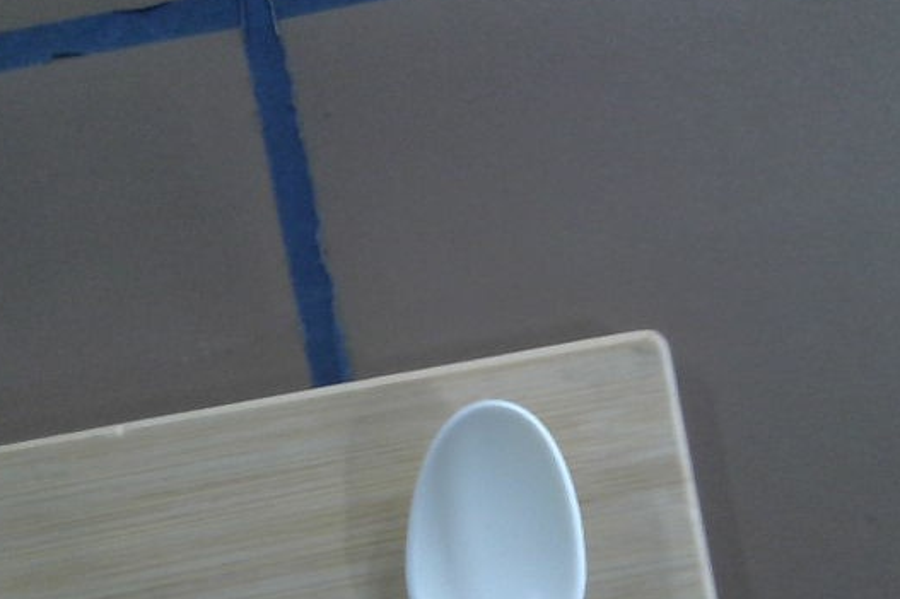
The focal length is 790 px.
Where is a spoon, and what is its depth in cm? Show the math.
Position in the image: (497, 555)
Edge pixels: (409, 596), (584, 596)
Size in pixels = 584 - 409 = 175 px
Real size: about 3.4 cm
Distance = focal length * real size / size in pixels = 790 * 3.4 / 175 = 15.3 cm
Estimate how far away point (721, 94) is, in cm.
20.1
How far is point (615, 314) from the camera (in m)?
0.19
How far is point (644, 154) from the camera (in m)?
0.20
